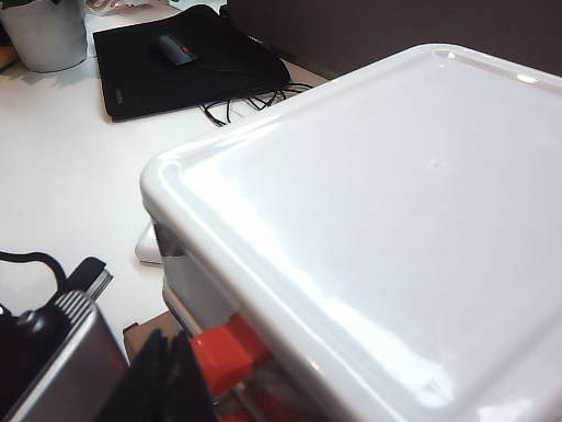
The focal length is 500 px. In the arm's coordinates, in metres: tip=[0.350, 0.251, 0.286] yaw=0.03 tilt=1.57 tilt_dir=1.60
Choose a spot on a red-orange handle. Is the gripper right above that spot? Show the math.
Red-orange handle: pixel (228, 356)
Going straight down, the gripper lands at: (178, 402)
Offset right in the picture ≈ 0.010 m
Offset up in the picture ≈ 0.026 m
Picture right, in the arm's axes = (cos(yaw), sin(yaw)) = (cos(0.03), sin(0.03)) = (1.000, 0.030)
Picture up, in the arm's axes = (-sin(yaw), cos(yaw)) = (-0.030, 1.000)
Move = offset right × picture right + offset up × picture up = 0.010 × (1.000, 0.030) + 0.026 × (-0.030, 1.000) = (0.009, 0.026) m
New position = tip + move = (0.350, 0.251) + (0.009, 0.026) = (0.359, 0.277) m
Length of the move = √(0.009² + 0.026²) = 0.028 m
Lined up (within 0.02 m)? 0.028 ≥ 0.02, so no
